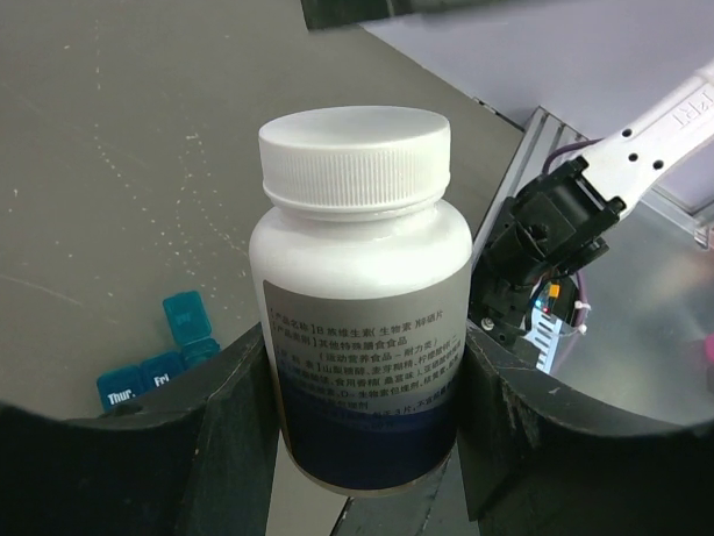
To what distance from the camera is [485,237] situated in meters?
0.53

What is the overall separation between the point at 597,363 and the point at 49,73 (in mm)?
646

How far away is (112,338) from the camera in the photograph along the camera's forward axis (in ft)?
1.18

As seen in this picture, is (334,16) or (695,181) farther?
(695,181)

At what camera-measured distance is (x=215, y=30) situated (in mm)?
557

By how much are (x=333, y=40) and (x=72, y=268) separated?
0.44 metres

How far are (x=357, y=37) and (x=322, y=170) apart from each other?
638mm

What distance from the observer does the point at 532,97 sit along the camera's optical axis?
67.3 cm

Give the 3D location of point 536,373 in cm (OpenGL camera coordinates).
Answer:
(3.8, -2.3, -9.6)

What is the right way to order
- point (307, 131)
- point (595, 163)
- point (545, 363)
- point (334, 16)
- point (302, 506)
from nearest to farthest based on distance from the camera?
point (307, 131), point (334, 16), point (302, 506), point (595, 163), point (545, 363)

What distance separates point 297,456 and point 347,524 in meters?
0.27

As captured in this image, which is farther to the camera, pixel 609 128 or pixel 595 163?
pixel 609 128

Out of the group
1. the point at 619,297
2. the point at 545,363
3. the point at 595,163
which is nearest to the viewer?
the point at 595,163

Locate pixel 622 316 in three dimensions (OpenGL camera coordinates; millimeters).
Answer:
(317, -58, -532)

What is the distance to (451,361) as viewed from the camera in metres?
0.10

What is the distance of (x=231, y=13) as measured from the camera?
1.907 feet

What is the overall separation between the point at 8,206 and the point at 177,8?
325mm

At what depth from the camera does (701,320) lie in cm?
56.7

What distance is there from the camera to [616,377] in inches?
19.14

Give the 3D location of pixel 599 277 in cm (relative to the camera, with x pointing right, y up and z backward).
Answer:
(30.0, -1.2, -55.2)

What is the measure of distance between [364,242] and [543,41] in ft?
2.14

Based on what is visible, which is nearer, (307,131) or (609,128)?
(307,131)

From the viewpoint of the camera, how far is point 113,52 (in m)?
0.49
